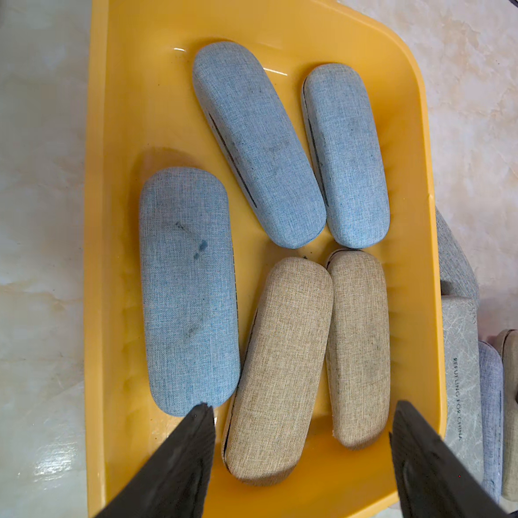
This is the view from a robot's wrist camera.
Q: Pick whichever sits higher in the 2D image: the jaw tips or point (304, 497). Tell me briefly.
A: In the 2D image, the jaw tips appear higher than point (304, 497).
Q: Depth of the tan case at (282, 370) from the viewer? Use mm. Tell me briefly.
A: I'd say 214 mm.
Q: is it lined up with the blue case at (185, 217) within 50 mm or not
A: No
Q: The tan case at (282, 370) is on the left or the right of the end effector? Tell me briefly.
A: Left, I think.
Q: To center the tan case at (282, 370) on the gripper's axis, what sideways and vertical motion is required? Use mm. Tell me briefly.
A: Go 10 mm left and 77 mm down.
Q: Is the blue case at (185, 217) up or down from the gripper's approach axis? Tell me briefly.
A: The gripper should go up.
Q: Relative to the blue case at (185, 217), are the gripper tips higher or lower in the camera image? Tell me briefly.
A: The gripper tips are lower in the camera image.
